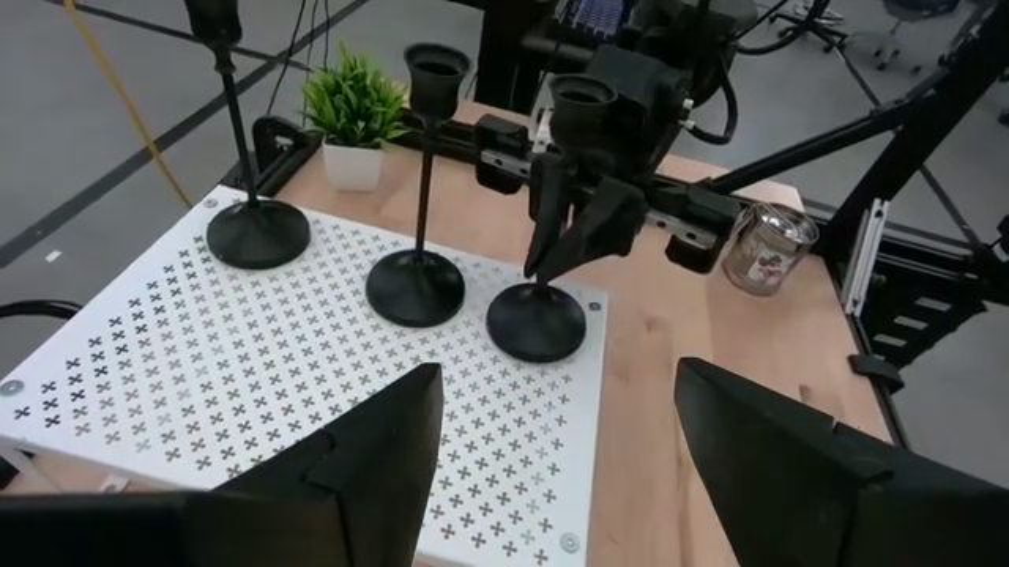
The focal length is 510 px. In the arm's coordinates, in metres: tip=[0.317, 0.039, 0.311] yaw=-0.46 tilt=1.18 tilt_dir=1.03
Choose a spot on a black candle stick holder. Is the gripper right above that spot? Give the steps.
Black candle stick holder: at (415, 289)
Where the gripper would land: below the image
Error right in the image: about -0.044 m
Error up in the image: about 0.183 m
Image right, in the arm's axes = (cos(yaw), sin(yaw)) = (cos(-0.46), sin(-0.46)) = (0.896, -0.444)
Image up, in the arm's axes = (-sin(yaw), cos(yaw)) = (0.444, 0.896)
Move = error right * image right + error up * image up = -0.044 * (0.896, -0.444) + 0.183 * (0.444, 0.896) = (0.042, 0.184) m
New position = tip + move = (0.317, 0.039) + (0.042, 0.184) = (0.359, 0.223) m
Length of the move = sqrt(0.042^2 + 0.184^2) = 0.189 m
Lined up (within 0.02 m)? 0.189 >= 0.02, so no
